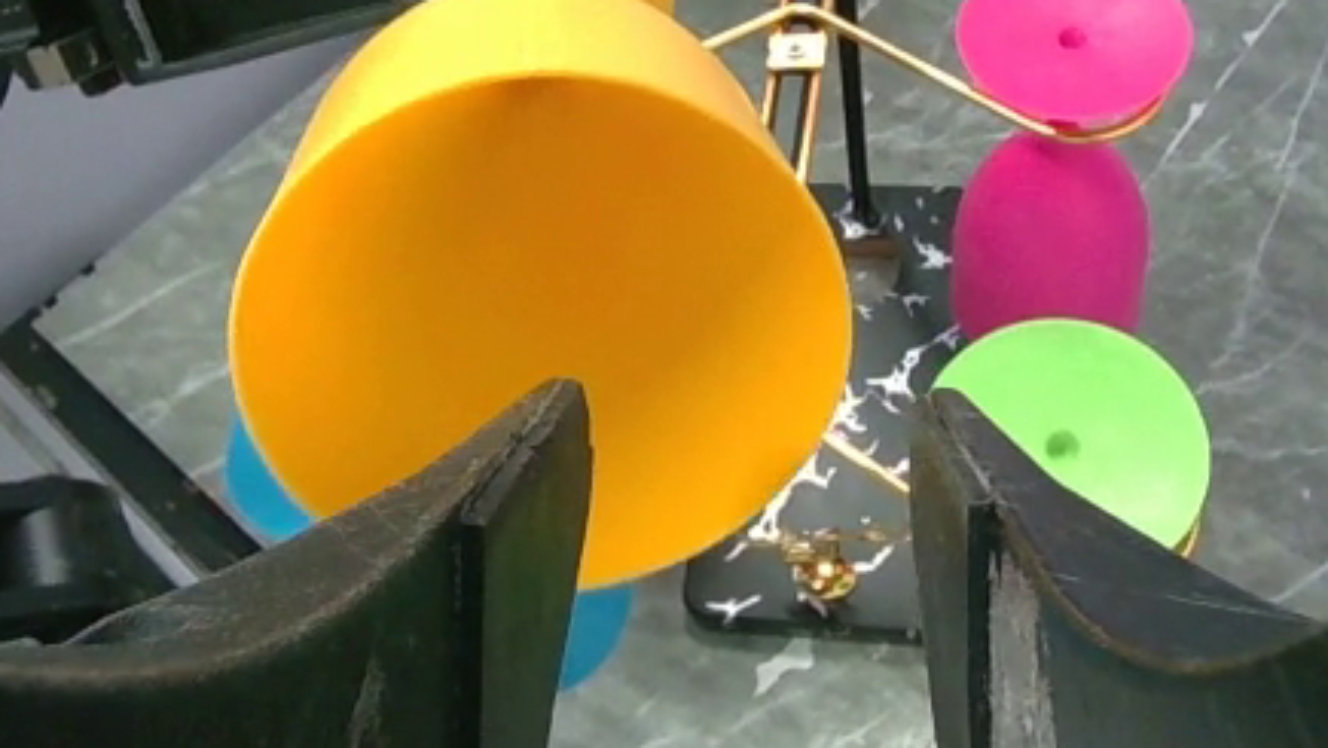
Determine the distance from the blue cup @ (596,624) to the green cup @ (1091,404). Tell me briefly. ~23.4 centimetres
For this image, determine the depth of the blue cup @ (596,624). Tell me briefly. Close to 46.4 centimetres.
